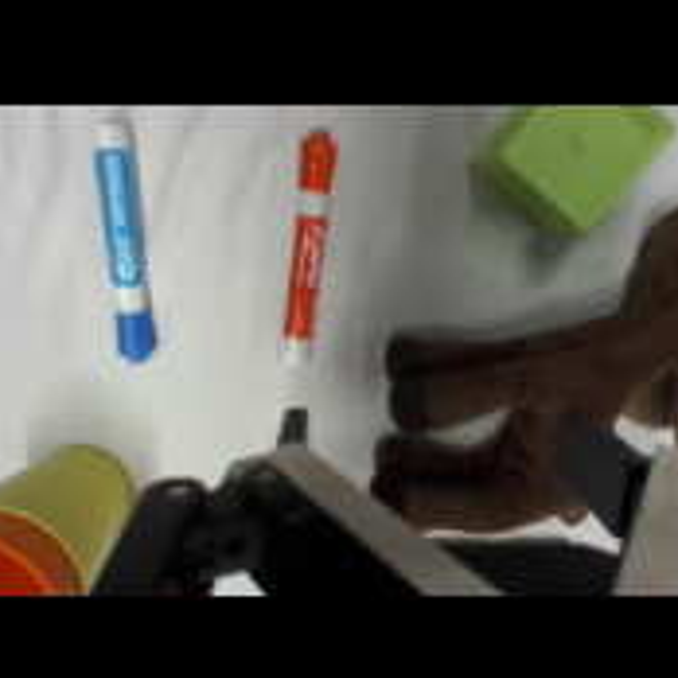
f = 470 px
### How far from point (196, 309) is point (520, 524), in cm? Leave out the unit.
20.9

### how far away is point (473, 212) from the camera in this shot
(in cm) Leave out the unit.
25.2

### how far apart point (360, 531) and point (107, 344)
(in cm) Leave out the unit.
23.3

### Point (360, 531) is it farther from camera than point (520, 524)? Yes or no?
no

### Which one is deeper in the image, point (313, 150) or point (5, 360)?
point (5, 360)

